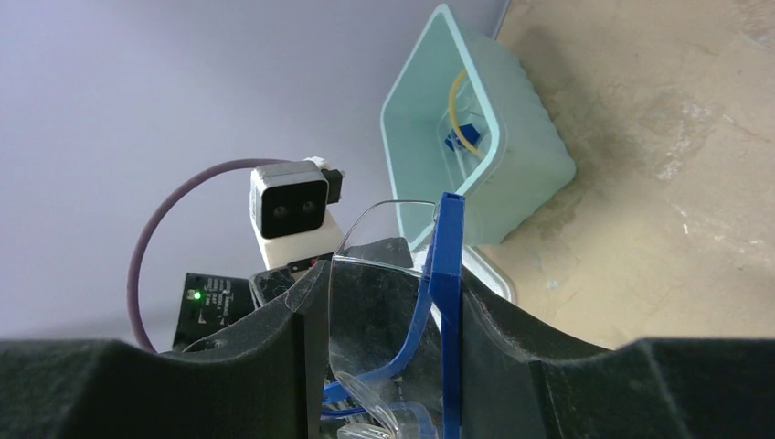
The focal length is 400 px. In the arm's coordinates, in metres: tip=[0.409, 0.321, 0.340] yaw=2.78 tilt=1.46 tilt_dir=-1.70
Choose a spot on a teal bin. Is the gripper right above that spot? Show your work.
Teal bin: at (507, 178)
Going straight down, the gripper lands at: (390, 266)
Offset right in the image: about -0.146 m, ignoring height (the point only appears right of the landing spot because of the viewpoint)
Offset up in the image: about 0.171 m
Image right, in the arm's axes = (cos(yaw), sin(yaw)) = (cos(2.78), sin(2.78)) = (-0.935, 0.354)
Image up, in the arm's axes = (-sin(yaw), cos(yaw)) = (-0.354, -0.935)
Move = offset right * image right + offset up * image up = -0.146 * (-0.935, 0.354) + 0.171 * (-0.354, -0.935) = (0.076, -0.212) m
Target = tip + move = (0.409, 0.321) + (0.076, -0.212) = (0.485, 0.109) m
Distance to move = sqrt(0.076^2 + (-0.212)^2) = 0.225 m
Lined up (within 0.02 m)? 0.225 >= 0.02, so no
